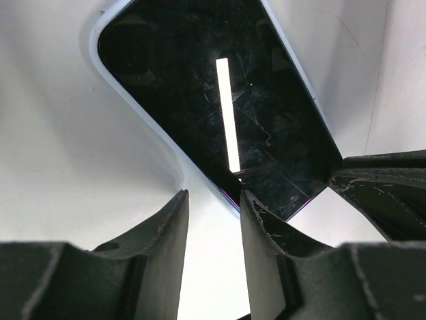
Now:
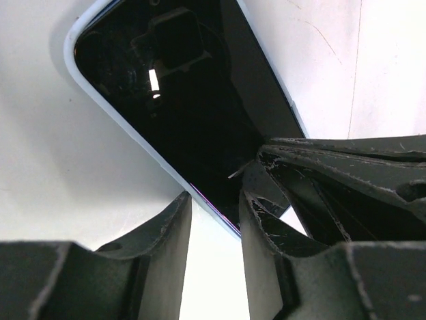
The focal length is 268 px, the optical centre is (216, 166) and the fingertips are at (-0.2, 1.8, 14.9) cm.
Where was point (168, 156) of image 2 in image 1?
[185, 147]
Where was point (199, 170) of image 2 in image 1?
[214, 160]
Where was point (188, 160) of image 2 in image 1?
[203, 150]
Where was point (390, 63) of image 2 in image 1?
[420, 54]
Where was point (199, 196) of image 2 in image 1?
[214, 186]
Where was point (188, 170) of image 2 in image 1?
[205, 162]
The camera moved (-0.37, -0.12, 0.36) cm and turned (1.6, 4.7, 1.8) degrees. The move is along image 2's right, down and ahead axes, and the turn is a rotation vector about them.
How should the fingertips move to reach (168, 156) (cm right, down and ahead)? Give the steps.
In image 1: (185, 147)
Lens distortion: small
Corrected for the turn = (185, 147) rotated by (-1.6, -4.7, -1.8) degrees = (162, 156)
Disparity in x = 162 - 168 = -6 px, too small to triangulate
Estimated depth: about 13.0 cm
Right of the camera = (x - centre x) * depth / focal length = (168 - 216) * 13.0 / 268 = -2.3 cm
Down from the camera = (y - centre y) * depth / focal length = (156 - 166) * 13.0 / 268 = -0.5 cm
Offset = (right, down, depth) - fingertips = (-2.3, -0.5, 13.0) - (-0.2, 1.8, 14.9) = (-2.1, -2.3, -1.9) cm
Between the fingers? no
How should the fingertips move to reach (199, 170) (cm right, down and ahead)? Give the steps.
In image 1: (214, 160)
Lens distortion: small
Corrected for the turn = (214, 160) rotated by (-1.6, -4.7, -1.8) degrees = (192, 168)
Disparity in x = 192 - 199 = -7 px, too small to triangulate
Estimated depth: about 14.0 cm
Right of the camera = (x - centre x) * depth / focal length = (199 - 216) * 14.0 / 268 = -0.9 cm
Down from the camera = (y - centre y) * depth / focal length = (170 - 166) * 14.0 / 268 = 0.2 cm
Offset = (right, down, depth) - fingertips = (-0.9, 0.2, 14.0) - (-0.2, 1.8, 14.9) = (-0.7, -1.6, -0.9) cm
Between the fingers? maybe
